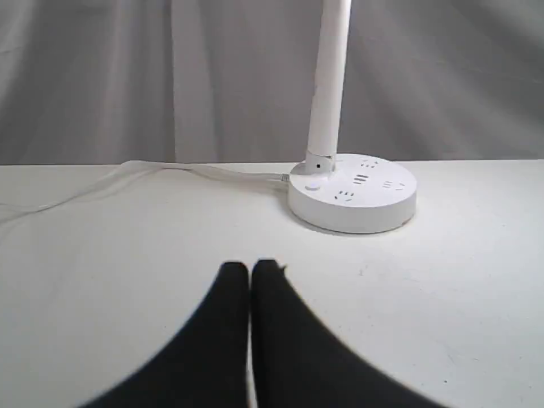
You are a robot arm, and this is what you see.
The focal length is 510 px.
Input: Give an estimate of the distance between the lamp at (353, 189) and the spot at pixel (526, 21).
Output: 113.1cm.
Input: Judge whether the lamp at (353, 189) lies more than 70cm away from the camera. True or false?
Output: False.
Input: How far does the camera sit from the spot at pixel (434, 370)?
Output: 38.3cm.
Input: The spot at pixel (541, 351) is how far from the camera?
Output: 40.2cm.
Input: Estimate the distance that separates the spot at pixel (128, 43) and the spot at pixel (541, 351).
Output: 123.3cm.
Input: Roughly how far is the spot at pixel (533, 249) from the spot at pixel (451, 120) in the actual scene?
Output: 106.3cm.
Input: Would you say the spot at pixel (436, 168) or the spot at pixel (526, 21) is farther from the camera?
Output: The spot at pixel (526, 21).
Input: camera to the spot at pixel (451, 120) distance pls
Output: 151.0cm.
